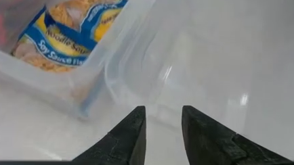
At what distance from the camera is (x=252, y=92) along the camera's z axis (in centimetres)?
33.7

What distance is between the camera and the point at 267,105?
0.329 metres

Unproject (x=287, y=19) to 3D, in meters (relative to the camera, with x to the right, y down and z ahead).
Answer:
(0.271, -0.121, 0.421)

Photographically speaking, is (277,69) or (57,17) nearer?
(57,17)

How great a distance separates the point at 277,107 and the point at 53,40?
339 mm

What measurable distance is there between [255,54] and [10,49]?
0.383 metres

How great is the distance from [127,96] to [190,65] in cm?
21.5

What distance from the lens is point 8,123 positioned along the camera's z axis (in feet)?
0.900

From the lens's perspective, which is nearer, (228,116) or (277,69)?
(228,116)

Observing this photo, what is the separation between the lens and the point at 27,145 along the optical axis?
0.265 metres

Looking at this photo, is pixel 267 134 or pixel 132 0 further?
pixel 267 134

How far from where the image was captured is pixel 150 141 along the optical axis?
284mm

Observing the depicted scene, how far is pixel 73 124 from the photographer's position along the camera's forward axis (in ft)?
0.929

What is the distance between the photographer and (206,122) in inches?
3.25

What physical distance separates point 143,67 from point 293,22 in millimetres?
313

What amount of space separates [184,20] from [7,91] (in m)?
0.299

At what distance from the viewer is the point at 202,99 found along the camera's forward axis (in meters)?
0.321

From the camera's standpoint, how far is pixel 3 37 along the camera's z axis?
1.029 ft

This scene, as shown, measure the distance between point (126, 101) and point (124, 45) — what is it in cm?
4.7

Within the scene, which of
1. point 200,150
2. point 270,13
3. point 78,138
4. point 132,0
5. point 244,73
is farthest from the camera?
point 270,13

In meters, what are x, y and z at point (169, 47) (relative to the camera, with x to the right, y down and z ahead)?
(0.036, -0.057, 0.358)

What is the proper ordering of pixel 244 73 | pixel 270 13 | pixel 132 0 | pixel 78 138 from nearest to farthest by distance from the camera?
pixel 132 0 < pixel 78 138 < pixel 244 73 < pixel 270 13

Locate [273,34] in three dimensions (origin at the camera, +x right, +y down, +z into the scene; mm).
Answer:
(230, -88, 399)
